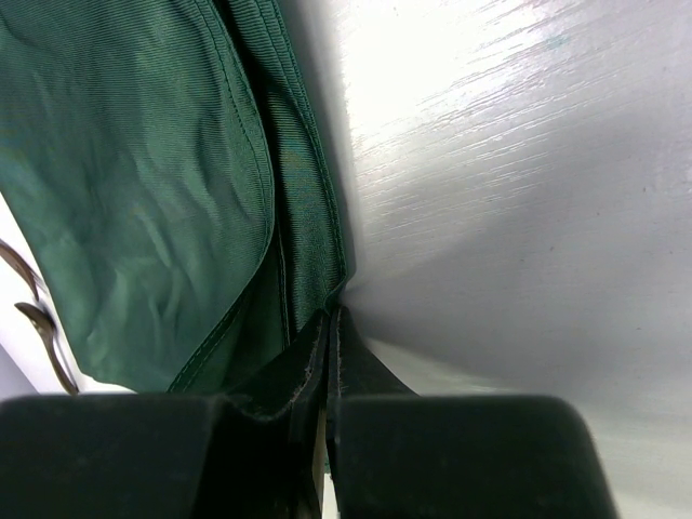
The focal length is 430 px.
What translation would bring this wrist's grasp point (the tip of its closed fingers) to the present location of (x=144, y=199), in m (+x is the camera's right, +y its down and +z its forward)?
(-0.080, -0.045, 0.028)

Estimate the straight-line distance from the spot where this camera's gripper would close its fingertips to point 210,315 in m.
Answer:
0.064

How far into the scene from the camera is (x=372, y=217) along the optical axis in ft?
0.403

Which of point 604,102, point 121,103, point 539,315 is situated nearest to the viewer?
point 604,102

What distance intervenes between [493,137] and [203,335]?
0.152 metres

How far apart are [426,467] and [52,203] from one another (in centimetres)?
26.0

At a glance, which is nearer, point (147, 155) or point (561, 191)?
point (561, 191)

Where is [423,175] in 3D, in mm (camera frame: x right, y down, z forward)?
(19, -22, 107)

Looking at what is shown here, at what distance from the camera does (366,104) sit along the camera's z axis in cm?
10.6

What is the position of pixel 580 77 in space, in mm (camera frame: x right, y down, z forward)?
(43, -34, 79)

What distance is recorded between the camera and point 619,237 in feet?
0.289

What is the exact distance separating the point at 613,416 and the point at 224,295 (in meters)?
0.136

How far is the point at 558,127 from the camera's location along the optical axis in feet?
0.278

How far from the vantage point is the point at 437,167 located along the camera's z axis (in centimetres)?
10.4

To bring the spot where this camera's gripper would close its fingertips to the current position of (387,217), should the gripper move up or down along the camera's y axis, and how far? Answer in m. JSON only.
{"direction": "up", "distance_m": 0.032}

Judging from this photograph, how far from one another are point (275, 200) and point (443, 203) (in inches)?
2.02

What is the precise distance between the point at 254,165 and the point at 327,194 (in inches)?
1.02

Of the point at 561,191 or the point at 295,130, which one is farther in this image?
the point at 295,130

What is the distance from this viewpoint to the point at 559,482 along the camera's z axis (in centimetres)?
3.0

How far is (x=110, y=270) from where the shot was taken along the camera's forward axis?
0.748 feet

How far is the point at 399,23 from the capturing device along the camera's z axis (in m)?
0.092

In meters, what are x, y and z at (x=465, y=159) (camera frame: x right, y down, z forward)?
(0.027, -0.024, 0.099)

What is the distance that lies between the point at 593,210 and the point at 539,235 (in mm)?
13

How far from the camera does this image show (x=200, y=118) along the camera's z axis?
13.3 cm

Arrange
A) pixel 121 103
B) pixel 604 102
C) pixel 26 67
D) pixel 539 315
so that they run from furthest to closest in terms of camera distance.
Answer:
pixel 26 67, pixel 121 103, pixel 539 315, pixel 604 102

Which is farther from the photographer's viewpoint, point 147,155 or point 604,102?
point 147,155

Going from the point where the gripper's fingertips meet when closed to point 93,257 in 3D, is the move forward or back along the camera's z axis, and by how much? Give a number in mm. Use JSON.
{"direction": "forward", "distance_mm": 83}
